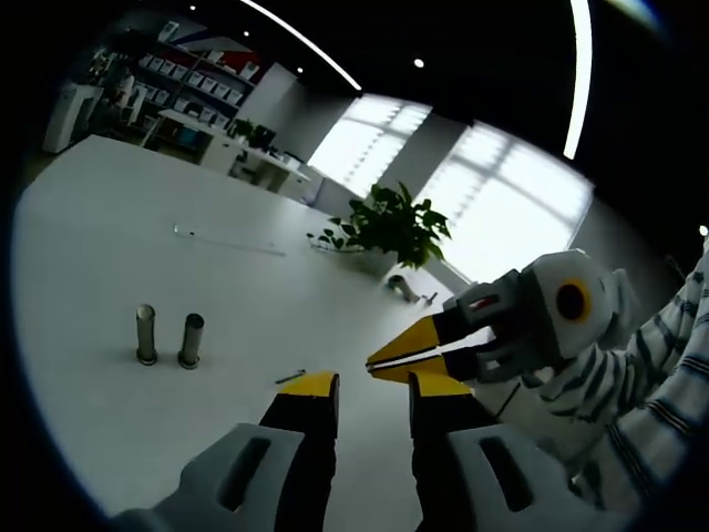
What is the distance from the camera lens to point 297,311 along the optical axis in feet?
1.325

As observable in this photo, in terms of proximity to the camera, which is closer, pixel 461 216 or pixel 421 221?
pixel 421 221

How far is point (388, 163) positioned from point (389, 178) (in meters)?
0.325

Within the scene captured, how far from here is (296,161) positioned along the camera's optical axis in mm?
3382

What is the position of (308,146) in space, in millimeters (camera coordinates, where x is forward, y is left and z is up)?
(4003, 1198, 2430)

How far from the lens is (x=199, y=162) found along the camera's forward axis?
6.325ft

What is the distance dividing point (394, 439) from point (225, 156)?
291.4 cm

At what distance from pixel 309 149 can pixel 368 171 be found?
163.1cm

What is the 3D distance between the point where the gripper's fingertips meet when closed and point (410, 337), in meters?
0.038

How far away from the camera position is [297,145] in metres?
4.189

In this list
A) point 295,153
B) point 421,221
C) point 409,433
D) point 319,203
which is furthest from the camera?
point 295,153

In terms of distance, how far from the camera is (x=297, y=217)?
3.056 ft

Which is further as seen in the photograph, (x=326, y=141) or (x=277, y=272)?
(x=326, y=141)

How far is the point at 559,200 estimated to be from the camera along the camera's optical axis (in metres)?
1.827

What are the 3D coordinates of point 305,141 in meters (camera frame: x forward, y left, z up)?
(4.087, 1.307, 2.628)

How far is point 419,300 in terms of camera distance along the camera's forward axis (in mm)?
1007

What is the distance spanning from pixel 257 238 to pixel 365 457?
0.524 m

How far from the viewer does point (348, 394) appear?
30.3 centimetres

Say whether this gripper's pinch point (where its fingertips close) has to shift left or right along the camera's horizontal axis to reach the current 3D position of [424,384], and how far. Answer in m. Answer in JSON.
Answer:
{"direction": "right", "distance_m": 0.021}

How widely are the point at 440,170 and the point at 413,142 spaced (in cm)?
60.2

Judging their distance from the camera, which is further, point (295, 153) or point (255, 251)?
point (295, 153)

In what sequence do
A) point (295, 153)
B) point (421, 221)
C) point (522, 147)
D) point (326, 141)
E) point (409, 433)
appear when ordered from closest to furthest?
point (409, 433), point (421, 221), point (522, 147), point (326, 141), point (295, 153)

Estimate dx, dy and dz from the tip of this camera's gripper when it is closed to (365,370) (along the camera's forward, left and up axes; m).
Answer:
(0.259, 0.012, -0.109)

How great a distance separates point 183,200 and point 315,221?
2.262ft

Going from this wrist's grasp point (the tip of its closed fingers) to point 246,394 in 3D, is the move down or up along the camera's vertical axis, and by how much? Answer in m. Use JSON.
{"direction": "down", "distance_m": 0.074}

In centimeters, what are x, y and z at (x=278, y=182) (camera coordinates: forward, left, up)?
(295.6, 128.4, 125.6)

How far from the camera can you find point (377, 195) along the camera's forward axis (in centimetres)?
87.3
